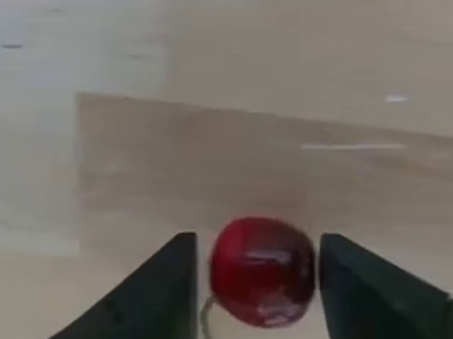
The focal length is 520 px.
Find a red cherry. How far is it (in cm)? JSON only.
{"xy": [262, 270], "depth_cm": 10.1}
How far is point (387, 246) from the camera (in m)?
0.11
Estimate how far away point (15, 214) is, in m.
0.12
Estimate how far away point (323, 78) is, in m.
0.10
